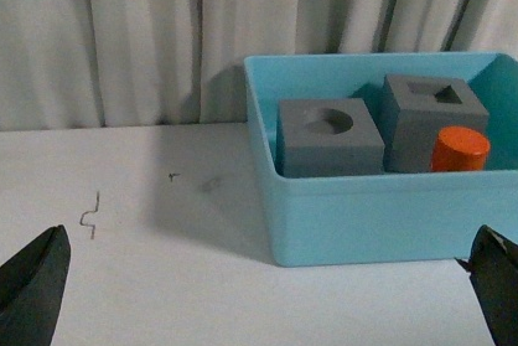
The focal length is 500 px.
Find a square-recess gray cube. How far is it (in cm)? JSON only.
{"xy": [329, 138], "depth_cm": 44.9}
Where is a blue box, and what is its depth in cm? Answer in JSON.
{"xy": [376, 226], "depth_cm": 40.5}
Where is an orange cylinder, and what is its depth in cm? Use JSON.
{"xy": [460, 150], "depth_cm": 43.3}
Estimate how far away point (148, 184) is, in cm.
53.7
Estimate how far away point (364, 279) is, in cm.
42.4
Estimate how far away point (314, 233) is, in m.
0.405
